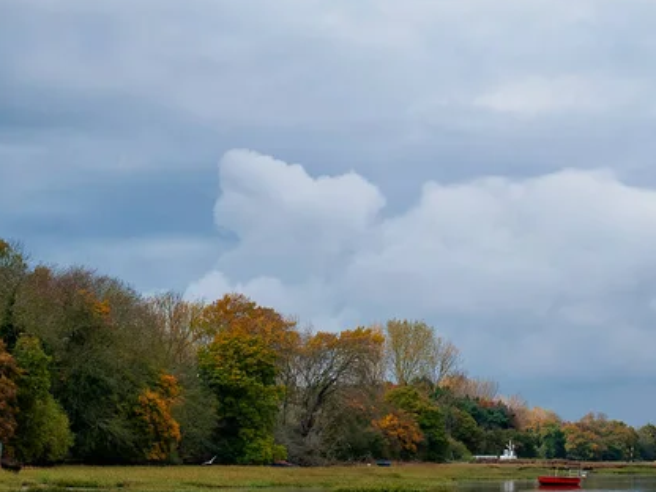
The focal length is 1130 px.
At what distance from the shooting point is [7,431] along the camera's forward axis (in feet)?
244

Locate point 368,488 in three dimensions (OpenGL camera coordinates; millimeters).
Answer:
(2783, -16674, -77872)

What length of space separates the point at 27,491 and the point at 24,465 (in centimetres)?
1932

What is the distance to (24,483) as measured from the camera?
61551 millimetres

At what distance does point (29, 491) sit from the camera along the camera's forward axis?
58113 mm

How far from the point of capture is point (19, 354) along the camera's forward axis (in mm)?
75910

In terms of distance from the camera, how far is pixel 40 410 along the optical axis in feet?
251

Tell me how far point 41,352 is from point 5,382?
3.69 m

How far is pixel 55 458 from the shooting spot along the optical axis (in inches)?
3105

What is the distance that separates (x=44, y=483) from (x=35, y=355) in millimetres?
13721

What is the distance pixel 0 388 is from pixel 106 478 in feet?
33.1

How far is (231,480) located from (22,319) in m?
18.3

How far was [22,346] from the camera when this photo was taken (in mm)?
75956

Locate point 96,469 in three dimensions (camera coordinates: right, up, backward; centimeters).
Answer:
(-1606, -1554, -7963)

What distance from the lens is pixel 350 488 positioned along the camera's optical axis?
252 feet

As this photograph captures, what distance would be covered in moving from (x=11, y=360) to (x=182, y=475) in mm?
13904

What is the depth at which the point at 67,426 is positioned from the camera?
79.0 metres

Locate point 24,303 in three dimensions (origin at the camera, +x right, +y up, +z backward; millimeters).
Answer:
(-21250, -4025, -80226)
